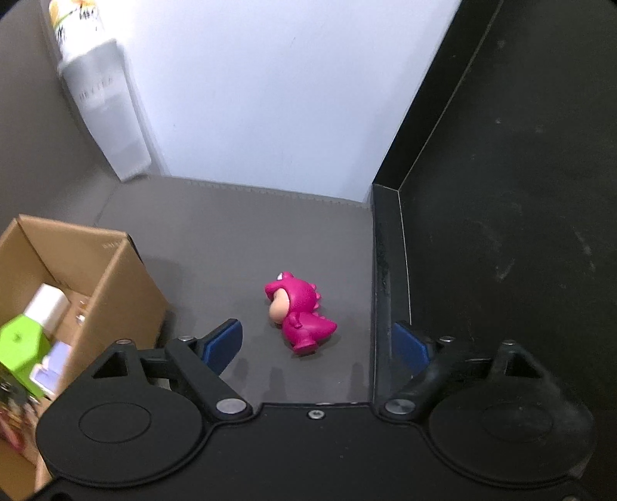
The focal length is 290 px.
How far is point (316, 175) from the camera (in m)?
0.35
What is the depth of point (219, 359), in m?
0.10
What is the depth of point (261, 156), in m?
0.34
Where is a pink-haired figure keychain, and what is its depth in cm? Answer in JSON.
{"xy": [294, 298], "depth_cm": 22.2}
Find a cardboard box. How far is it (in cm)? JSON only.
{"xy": [97, 266], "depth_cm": 18.2}
